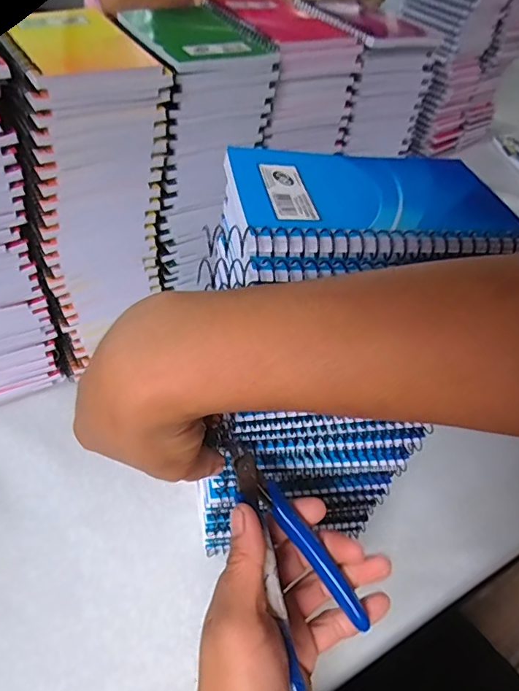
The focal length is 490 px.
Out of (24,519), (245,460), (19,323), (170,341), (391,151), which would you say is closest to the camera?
(170,341)

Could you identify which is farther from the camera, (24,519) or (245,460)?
(24,519)

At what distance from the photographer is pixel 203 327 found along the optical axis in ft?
0.539

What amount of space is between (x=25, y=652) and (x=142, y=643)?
7.9 centimetres

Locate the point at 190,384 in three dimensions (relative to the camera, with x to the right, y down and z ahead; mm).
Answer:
(-23, 13, 160)

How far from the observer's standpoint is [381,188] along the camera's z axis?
0.244 metres

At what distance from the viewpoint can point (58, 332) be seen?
0.447 m

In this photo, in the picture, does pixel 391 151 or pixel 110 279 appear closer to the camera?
pixel 110 279

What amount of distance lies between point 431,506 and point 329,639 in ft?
0.677

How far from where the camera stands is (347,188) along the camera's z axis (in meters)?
0.241

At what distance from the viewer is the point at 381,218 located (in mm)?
222

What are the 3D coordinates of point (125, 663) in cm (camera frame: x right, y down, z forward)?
(-9.2, 21.8, 31.8)

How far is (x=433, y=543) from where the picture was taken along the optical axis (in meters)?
0.412

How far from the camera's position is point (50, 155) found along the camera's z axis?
1.075ft

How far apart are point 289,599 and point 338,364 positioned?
0.551 feet

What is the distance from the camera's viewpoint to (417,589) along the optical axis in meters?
0.390

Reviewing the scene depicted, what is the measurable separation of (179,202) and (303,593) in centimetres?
31.2

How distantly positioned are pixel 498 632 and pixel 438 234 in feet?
3.567

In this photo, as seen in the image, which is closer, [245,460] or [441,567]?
[245,460]

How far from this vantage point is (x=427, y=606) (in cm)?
38.5

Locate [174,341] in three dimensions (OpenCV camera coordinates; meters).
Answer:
(-0.028, -0.001, 0.162)

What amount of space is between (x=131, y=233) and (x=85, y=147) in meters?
0.079

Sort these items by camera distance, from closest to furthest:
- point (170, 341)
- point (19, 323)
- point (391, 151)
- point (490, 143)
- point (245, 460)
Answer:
point (170, 341)
point (245, 460)
point (19, 323)
point (391, 151)
point (490, 143)
